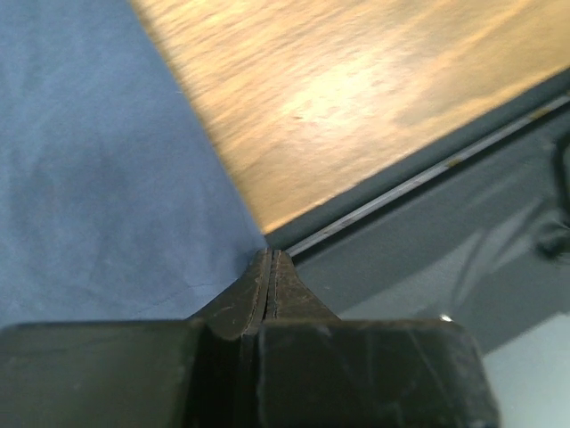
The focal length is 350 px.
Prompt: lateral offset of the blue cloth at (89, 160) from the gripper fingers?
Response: From here, 70 millimeters to the left.

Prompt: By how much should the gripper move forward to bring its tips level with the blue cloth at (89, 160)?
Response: The blue cloth at (89, 160): 19 millimeters.

